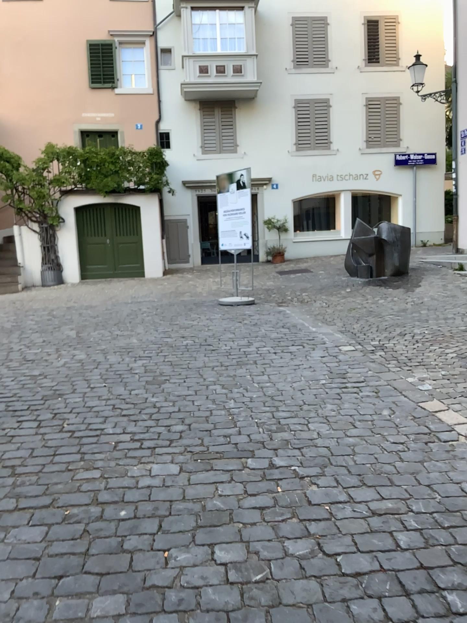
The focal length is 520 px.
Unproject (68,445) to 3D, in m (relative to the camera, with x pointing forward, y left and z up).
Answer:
(3.15, 0.99, -0.85)

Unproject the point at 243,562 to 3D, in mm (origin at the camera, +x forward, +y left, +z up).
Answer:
(2008, -41, -991)

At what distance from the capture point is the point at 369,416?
11.4 ft

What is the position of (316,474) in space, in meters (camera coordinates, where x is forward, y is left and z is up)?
(2.69, -0.43, -0.88)

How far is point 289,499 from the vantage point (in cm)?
246

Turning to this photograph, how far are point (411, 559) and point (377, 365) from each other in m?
2.76

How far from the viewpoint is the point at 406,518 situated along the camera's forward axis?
2.29m

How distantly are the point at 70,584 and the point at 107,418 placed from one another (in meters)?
1.72

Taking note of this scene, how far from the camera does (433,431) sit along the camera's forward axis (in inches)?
126

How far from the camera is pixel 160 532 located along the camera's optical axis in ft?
7.27

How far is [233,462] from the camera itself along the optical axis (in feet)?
9.39

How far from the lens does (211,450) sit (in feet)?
9.93

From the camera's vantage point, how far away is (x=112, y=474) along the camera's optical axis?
276cm

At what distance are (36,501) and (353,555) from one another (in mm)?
1489

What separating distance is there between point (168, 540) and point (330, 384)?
2297mm

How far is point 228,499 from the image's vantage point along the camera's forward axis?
248 cm
